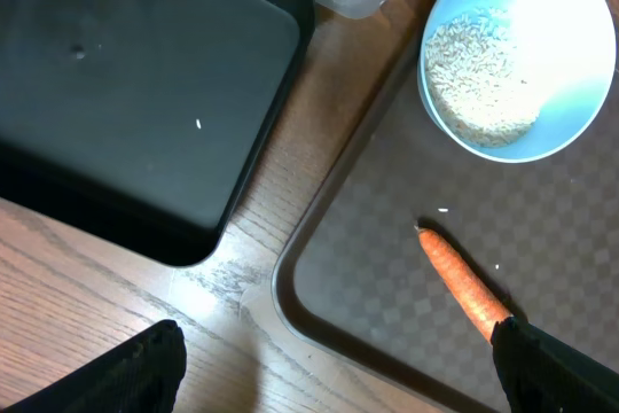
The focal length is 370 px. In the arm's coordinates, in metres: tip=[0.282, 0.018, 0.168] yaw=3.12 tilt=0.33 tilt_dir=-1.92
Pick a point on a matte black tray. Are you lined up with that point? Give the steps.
Matte black tray: pixel (128, 91)
Going straight down, the gripper lands at: (309, 219)
Gap right in the picture ≈ -0.121 m
Gap up in the picture ≈ 0.086 m
Picture right, in the arm's axes = (cos(yaw), sin(yaw)) = (cos(3.12), sin(3.12)) = (-1.000, 0.022)
Picture up, in the arm's axes = (-sin(yaw), cos(yaw)) = (-0.022, -1.000)
Move = gap right · picture right + gap up · picture up = -0.121 · (-1.000, 0.022) + 0.086 · (-0.022, -1.000) = (0.119, -0.089) m
Target = tip + move = (0.282, 0.018) + (0.119, -0.089) = (0.401, -0.071) m
Length of the move = √(0.119² + (-0.089)²) = 0.149 m
Lined up (within 0.02 m)? 0.149 ≥ 0.02, so no
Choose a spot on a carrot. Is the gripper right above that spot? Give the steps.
Carrot: pixel (485, 310)
Going straight down, the gripper lands at: (309, 219)
Gap right in the picture ≈ 0.124 m
Gap up in the picture ≈ -0.064 m
Picture right, in the arm's axes = (cos(yaw), sin(yaw)) = (cos(3.12), sin(3.12)) = (-1.000, 0.022)
Picture up, in the arm's axes = (-sin(yaw), cos(yaw)) = (-0.022, -1.000)
Move = gap right · picture right + gap up · picture up = 0.124 · (-1.000, 0.022) + (-0.064) · (-0.022, -1.000) = (-0.123, 0.067) m
Target = tip + move = (0.282, 0.018) + (-0.123, 0.067) = (0.159, 0.085) m
Length of the move = √((-0.123)² + 0.067²) = 0.140 m
Lined up (within 0.02 m)? 0.140 ≥ 0.02, so no
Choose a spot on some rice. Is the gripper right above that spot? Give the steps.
Rice: pixel (487, 102)
Going straight down, the gripper lands at: (309, 219)
Gap right in the picture ≈ 0.117 m
Gap up in the picture ≈ 0.081 m
Picture right, in the arm's axes = (cos(yaw), sin(yaw)) = (cos(3.12), sin(3.12)) = (-1.000, 0.022)
Picture up, in the arm's axes = (-sin(yaw), cos(yaw)) = (-0.022, -1.000)
Move = gap right · picture right + gap up · picture up = 0.117 · (-1.000, 0.022) + 0.081 · (-0.022, -1.000) = (-0.119, -0.078) m
Target = tip + move = (0.282, 0.018) + (-0.119, -0.078) = (0.163, -0.060) m
Length of the move = √((-0.119)² + (-0.078)²) = 0.142 m
Lined up (within 0.02 m)? 0.142 ≥ 0.02, so no
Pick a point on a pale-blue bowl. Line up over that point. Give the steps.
Pale-blue bowl: pixel (564, 28)
Going straight down, the gripper lands at: (309, 219)
Gap right in the picture ≈ 0.162 m
Gap up in the picture ≈ 0.128 m
Picture right, in the arm's axes = (cos(yaw), sin(yaw)) = (cos(3.12), sin(3.12)) = (-1.000, 0.022)
Picture up, in the arm's axes = (-sin(yaw), cos(yaw)) = (-0.022, -1.000)
Move = gap right · picture right + gap up · picture up = 0.162 · (-1.000, 0.022) + 0.128 · (-0.022, -1.000) = (-0.165, -0.124) m
Target = tip + move = (0.282, 0.018) + (-0.165, -0.124) = (0.117, -0.106) m
Length of the move = √((-0.165)² + (-0.124)²) = 0.206 m
Lined up already (within 0.02 m)? 0.206 ≥ 0.02, so no
